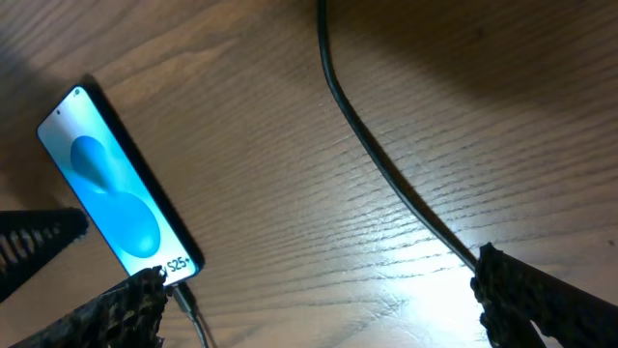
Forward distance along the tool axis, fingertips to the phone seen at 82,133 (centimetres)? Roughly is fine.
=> About 14 centimetres.
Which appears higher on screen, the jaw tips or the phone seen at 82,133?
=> In the image, the phone seen at 82,133 appears higher than the jaw tips.
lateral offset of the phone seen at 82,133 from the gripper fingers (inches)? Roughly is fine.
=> 6 inches left to line up with the phone seen at 82,133.
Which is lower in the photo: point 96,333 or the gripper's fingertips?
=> In the photo, point 96,333 appears lower than the gripper's fingertips.
